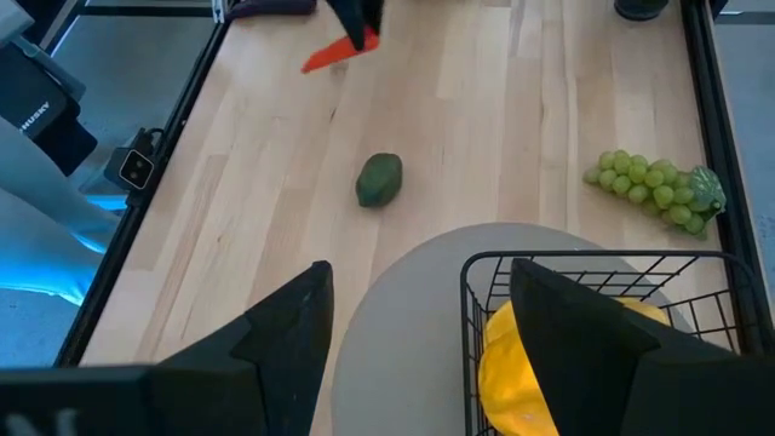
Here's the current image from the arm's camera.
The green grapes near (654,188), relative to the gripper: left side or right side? Right
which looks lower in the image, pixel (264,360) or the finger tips Pixel (264,360)
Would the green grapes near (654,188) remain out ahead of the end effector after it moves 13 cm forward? Yep
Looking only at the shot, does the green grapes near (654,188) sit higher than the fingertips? Yep
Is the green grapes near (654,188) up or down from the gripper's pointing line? Down
